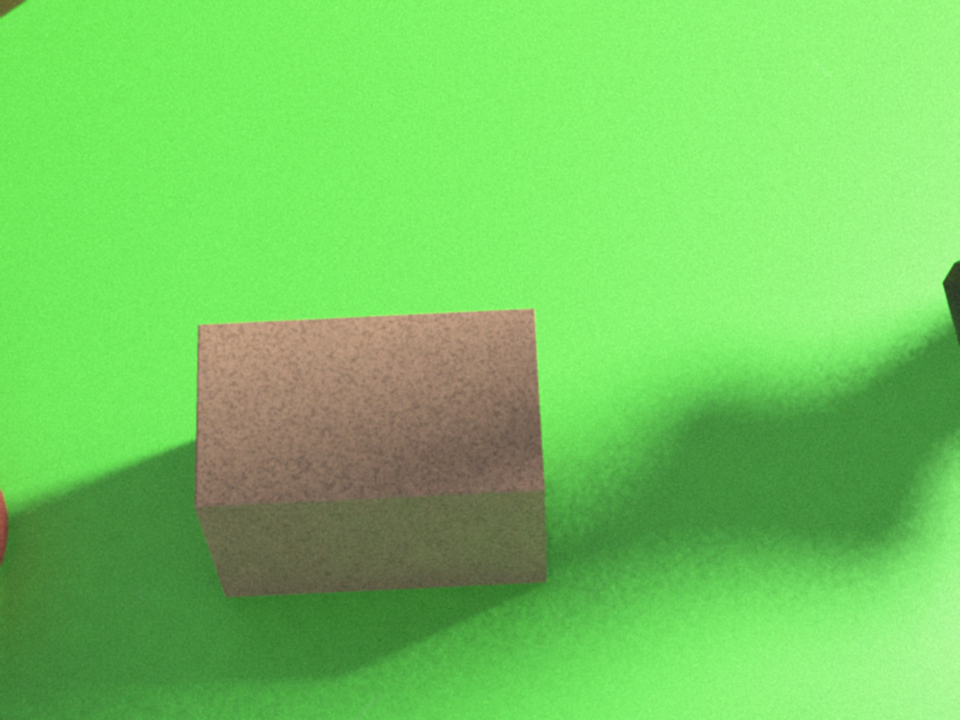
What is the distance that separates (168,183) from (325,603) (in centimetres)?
19.3

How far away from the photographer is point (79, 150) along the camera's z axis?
970 millimetres

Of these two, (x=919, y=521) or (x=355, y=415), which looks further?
(x=919, y=521)

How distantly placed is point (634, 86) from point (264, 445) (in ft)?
0.831

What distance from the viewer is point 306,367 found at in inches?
32.57

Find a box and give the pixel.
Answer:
[371, 452]

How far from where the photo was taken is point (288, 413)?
0.819 meters

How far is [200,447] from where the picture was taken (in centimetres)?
81.5

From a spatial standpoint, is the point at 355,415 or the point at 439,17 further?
the point at 439,17

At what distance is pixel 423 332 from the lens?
832 millimetres

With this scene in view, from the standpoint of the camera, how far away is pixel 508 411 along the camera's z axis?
817 mm

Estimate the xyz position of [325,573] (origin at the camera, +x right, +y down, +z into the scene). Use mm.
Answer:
(-56, 77, 863)

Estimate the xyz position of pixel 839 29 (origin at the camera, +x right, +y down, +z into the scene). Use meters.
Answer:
(0.148, -0.136, 0.985)

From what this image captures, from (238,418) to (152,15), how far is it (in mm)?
249

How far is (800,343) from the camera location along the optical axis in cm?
92.0

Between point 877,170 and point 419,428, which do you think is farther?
point 877,170

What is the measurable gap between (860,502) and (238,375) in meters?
0.238

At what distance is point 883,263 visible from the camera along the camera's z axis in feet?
3.068
